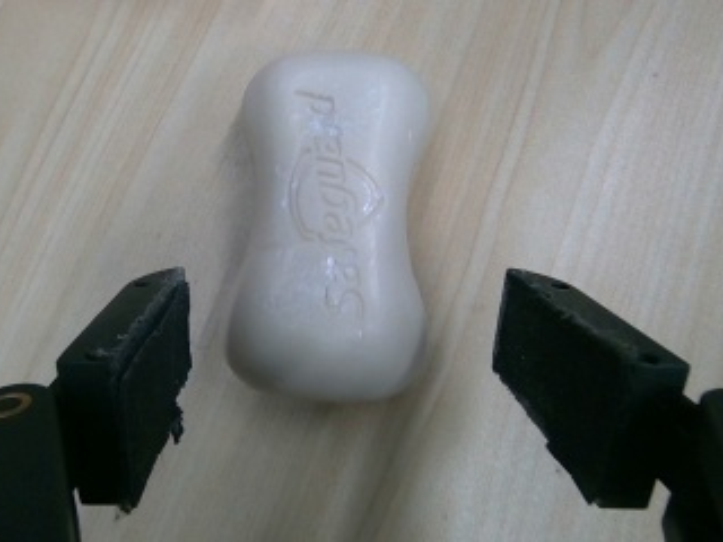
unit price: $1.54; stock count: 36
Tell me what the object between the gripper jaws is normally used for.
Washing hands and body
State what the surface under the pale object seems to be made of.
It seems to be made of light-coloured wood or a wood-look laminate.
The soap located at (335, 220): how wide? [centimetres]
4.1 cm or so.
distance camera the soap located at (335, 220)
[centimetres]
Around 11.6 cm.
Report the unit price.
$1.54
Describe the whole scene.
A white, hourglass-shaped bar of soap embossed with the word Safeguard lies on a light wood-grain surface. Two dark gripper jaws with worn, ragged edges reach in from the lower left and lower right, on either side of the bar's lower end.
